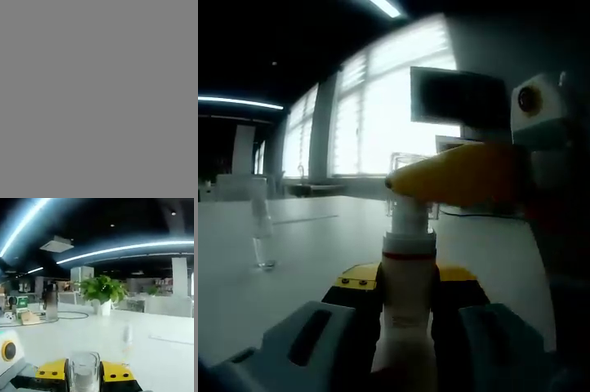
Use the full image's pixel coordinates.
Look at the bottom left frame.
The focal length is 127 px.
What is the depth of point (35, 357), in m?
0.31
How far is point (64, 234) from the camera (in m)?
3.31
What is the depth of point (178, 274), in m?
4.24
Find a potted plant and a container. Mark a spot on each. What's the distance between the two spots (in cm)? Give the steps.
Potted plant: pixel (102, 295), depth ~ 91.4 cm
Container: pixel (127, 337), depth ~ 28.5 cm
Difference in the image plane ~ 12.4 cm
Depth difference = 91.4 - 28.5 = 62.9 cm
Distance = sqrt(difference in the image plane**2 + depth difference**2) = sqrt(12.4**2 + 62.9**2) = 64.1 cm
